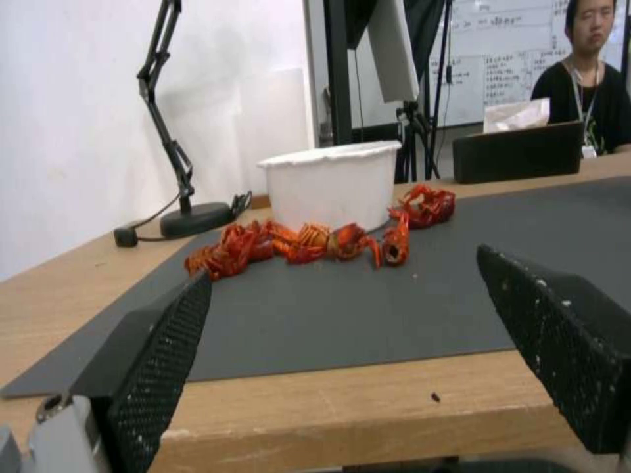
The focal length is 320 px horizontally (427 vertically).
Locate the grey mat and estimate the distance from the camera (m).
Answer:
[367, 308], 0.273 m

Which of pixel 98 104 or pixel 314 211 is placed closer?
pixel 314 211

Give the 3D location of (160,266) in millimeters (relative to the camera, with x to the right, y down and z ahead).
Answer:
(-227, 28, 469)

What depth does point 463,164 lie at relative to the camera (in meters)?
0.68

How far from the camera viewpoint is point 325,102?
2.56m

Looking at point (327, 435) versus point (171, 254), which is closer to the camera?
point (327, 435)

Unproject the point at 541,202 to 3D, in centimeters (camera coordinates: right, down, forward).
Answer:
(34.6, -4.4, 48.4)

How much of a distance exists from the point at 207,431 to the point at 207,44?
2.436ft

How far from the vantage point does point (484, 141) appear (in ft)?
2.17

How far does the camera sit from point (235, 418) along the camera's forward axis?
0.18 metres

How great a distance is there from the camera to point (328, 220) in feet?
1.42

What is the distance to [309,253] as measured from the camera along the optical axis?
38.9cm

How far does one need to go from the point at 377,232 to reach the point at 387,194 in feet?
0.14

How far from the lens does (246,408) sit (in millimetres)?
190

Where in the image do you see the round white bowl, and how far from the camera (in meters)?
(332, 184), 0.418 meters

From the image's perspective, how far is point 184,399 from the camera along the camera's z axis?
8.01 inches

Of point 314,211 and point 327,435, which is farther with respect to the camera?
point 314,211

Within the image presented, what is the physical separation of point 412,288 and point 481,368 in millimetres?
106

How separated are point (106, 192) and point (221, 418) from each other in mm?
833
